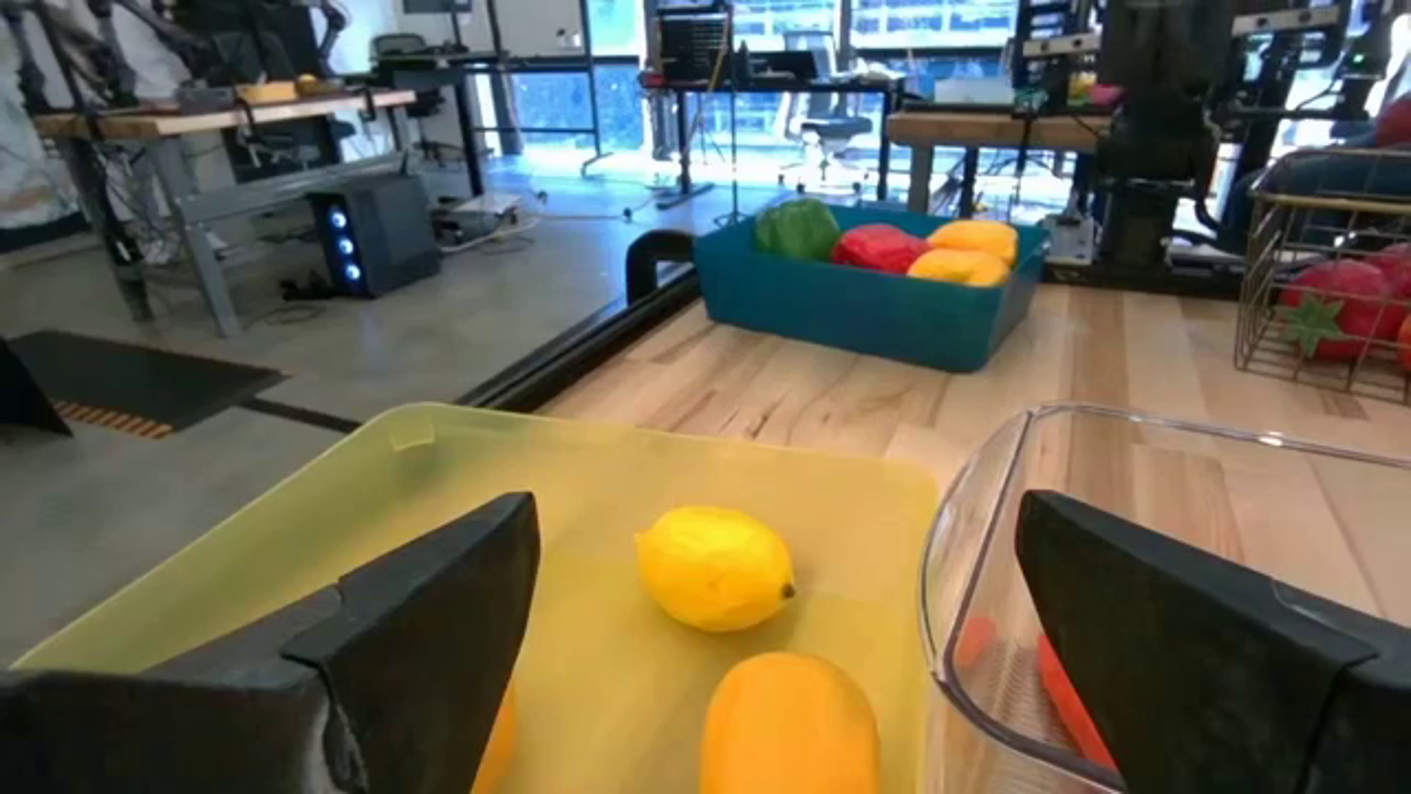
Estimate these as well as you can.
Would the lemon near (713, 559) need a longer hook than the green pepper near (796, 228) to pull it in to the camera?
No.
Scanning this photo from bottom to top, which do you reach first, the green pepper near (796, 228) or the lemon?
The lemon.
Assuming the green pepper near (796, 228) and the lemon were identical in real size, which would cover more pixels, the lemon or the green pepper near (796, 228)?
The lemon.
